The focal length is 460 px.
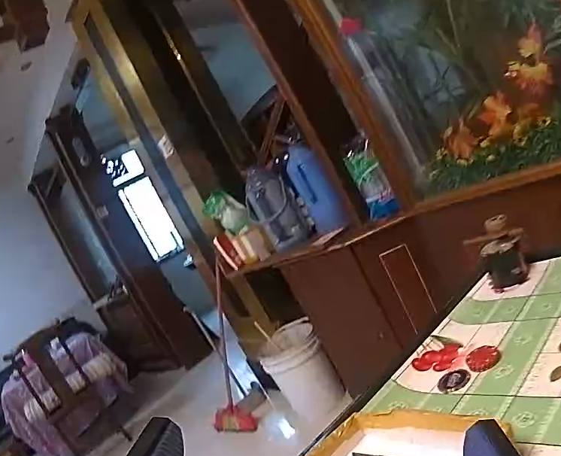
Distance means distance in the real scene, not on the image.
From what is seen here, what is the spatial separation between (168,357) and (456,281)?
3.049 metres

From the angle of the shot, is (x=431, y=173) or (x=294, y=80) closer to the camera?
(x=431, y=173)

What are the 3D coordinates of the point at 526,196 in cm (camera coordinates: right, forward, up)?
(69.3, 119.0, 11.1)

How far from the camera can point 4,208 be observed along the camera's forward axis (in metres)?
4.673

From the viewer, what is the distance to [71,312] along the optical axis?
15.781ft

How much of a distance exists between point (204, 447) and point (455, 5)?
229.1 centimetres

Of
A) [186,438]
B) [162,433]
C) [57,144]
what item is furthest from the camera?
[57,144]

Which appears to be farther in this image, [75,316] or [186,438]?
[75,316]

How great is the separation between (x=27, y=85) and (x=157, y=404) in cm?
283.0

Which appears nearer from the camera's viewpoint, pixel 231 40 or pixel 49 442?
pixel 49 442

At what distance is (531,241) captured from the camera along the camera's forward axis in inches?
48.35

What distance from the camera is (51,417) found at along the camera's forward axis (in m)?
2.636

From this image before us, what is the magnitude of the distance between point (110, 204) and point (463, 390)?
3.746m

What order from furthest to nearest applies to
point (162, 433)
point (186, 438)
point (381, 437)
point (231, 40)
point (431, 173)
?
point (231, 40) > point (186, 438) > point (431, 173) > point (381, 437) > point (162, 433)

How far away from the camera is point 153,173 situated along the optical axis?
2.456 metres

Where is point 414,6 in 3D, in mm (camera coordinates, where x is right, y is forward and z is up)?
(386, 1257, 689)

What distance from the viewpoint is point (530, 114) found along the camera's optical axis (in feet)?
3.739

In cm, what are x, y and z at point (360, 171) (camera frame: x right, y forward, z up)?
(27.7, 160.2, 19.9)

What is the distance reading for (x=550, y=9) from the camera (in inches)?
38.26

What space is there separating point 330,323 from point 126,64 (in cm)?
161.9

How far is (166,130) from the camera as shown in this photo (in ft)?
7.196

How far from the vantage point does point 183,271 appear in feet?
16.223

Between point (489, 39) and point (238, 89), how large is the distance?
168.21 inches
